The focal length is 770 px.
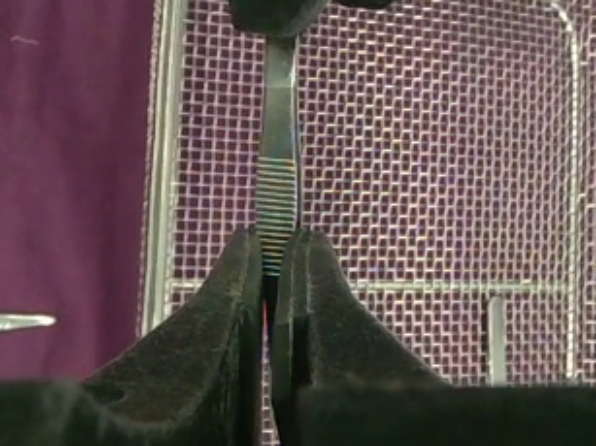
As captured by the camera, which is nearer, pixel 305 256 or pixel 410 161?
pixel 305 256

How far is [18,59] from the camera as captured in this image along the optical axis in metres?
0.302

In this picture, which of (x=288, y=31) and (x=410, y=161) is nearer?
(x=288, y=31)

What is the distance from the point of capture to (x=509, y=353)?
38.4cm

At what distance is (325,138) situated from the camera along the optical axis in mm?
347

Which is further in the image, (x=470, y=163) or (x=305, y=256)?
(x=470, y=163)

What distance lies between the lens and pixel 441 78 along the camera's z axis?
1.211ft

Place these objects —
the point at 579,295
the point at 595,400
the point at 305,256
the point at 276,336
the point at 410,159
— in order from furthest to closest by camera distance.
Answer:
the point at 579,295 > the point at 410,159 > the point at 305,256 > the point at 276,336 > the point at 595,400

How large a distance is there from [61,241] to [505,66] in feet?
0.746

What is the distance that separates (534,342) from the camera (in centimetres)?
38.9

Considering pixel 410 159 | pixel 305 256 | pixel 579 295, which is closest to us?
pixel 305 256

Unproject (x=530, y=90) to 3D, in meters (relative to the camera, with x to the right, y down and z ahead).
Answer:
(0.120, -0.068, 0.386)

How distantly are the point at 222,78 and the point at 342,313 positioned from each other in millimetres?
248

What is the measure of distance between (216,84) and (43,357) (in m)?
0.133

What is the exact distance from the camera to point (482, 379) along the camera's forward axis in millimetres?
380

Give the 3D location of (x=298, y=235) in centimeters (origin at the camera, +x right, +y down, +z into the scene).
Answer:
(0.0, 0.2, 13.9)

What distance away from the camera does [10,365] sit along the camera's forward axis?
1.014 feet

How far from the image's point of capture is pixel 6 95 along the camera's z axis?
30.2cm

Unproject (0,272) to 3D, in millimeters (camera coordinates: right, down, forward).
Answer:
(-117, 19, 306)

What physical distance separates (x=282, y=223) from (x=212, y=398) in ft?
0.228

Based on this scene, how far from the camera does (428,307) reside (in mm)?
370

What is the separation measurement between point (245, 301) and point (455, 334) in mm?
282
